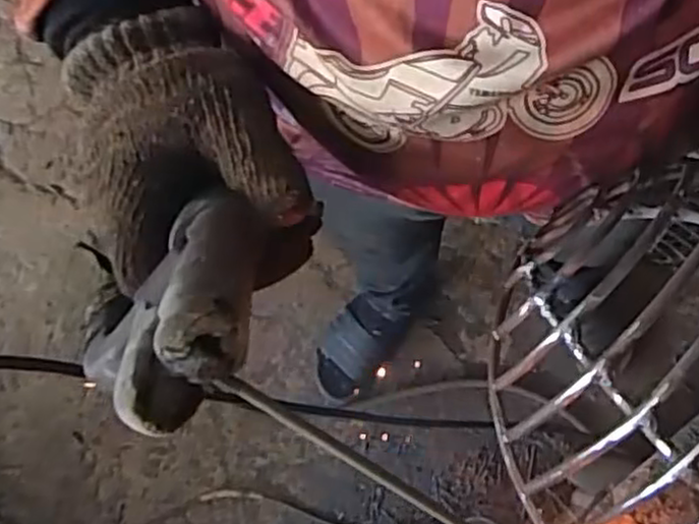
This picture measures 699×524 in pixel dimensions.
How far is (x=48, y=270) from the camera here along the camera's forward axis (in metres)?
1.362

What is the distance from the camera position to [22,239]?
1388mm

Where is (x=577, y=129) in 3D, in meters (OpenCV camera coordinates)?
(0.090, -0.051, 0.283)

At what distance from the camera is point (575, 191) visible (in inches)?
13.27

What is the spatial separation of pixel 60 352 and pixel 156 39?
3.602 feet

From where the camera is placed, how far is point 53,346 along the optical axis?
1318 mm

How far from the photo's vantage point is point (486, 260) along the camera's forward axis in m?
1.236

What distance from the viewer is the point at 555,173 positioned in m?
0.319

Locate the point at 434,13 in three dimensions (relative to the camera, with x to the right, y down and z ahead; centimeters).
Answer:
(3.0, -8.3, 25.3)

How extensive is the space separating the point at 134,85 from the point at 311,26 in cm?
8.5

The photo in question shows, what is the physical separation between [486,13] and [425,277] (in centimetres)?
89.3

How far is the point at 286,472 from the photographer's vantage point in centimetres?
120.4

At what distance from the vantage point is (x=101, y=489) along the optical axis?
125.3 cm

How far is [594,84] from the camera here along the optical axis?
267 millimetres

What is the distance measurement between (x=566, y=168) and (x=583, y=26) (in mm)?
84

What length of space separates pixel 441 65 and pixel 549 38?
38mm

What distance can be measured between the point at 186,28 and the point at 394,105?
11.3 centimetres

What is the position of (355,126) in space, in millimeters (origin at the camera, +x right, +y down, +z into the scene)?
(5, -55, 314)
